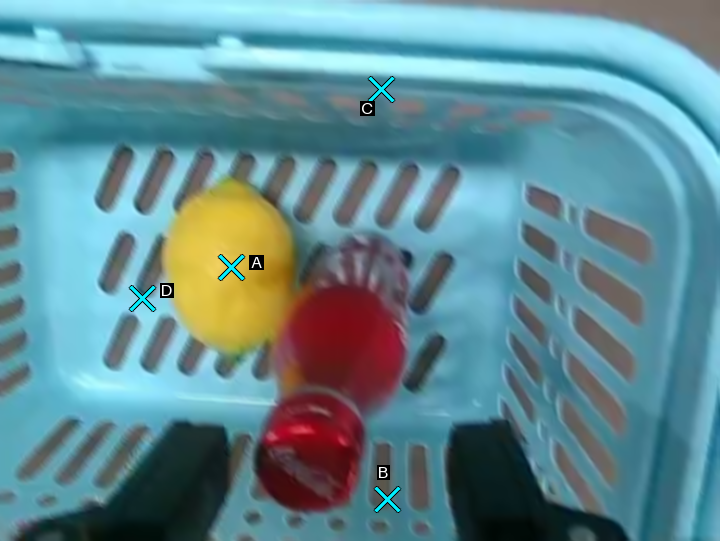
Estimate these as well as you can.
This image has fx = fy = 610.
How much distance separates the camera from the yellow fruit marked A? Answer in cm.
27.9 cm.

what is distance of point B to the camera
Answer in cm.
29.5 cm.

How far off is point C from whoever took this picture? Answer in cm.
15.4 cm.

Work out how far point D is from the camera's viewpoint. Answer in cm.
34.6 cm.

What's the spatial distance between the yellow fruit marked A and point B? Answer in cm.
13.4 cm.

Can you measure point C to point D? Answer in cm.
23.9 cm.

